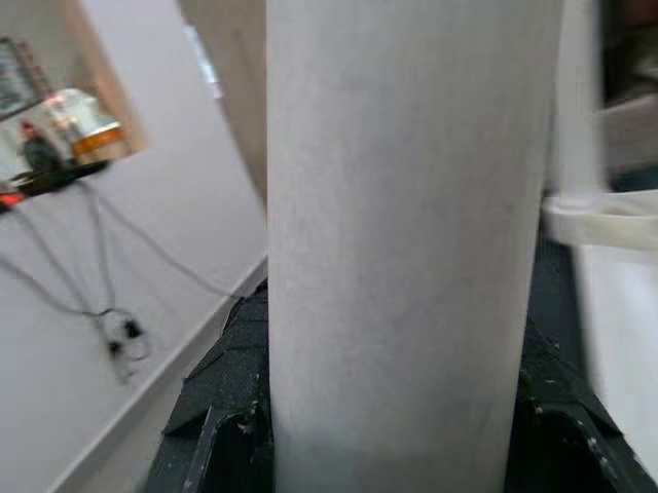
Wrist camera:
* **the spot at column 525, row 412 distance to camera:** 6.2 cm
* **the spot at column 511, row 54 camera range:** 5.2 cm
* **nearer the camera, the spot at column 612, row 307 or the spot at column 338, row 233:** the spot at column 338, row 233
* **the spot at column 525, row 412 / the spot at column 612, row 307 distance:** 25.4 cm
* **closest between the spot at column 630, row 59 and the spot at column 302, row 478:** the spot at column 302, row 478
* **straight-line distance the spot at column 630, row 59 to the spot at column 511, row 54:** 98.1 cm
